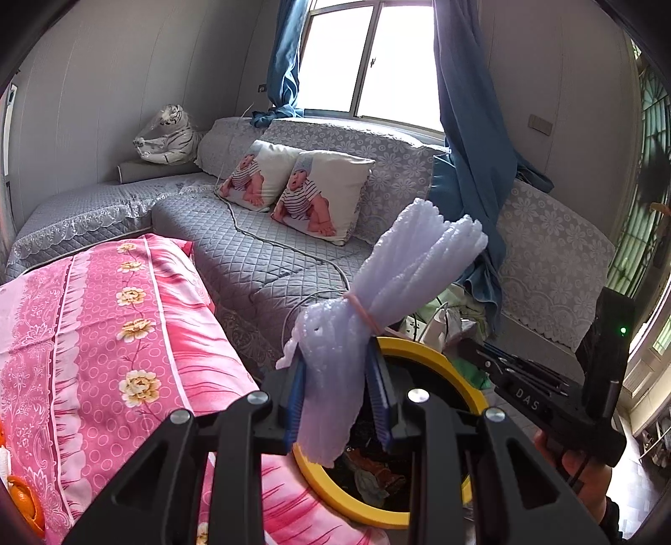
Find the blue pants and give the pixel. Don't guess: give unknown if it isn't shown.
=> unknown
